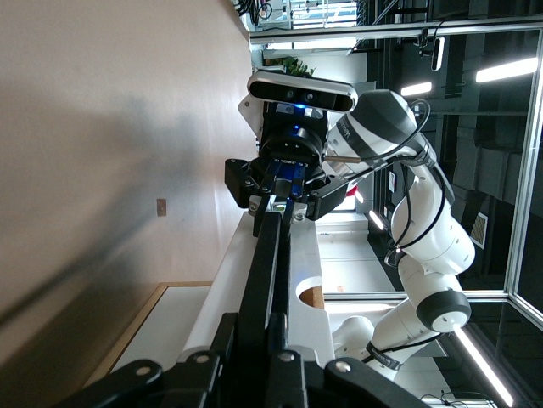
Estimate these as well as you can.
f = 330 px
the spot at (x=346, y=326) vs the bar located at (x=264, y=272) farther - The spot at (x=346, y=326)
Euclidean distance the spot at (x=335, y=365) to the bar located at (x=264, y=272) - 7.7 centimeters
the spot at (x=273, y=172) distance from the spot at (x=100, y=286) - 18.9 centimeters
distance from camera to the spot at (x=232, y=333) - 14.5 centimeters
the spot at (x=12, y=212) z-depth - 20.9 centimeters
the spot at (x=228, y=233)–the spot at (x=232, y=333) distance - 70.8 centimeters
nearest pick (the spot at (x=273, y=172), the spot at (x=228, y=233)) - The spot at (x=273, y=172)
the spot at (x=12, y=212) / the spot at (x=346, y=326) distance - 90.9 centimeters
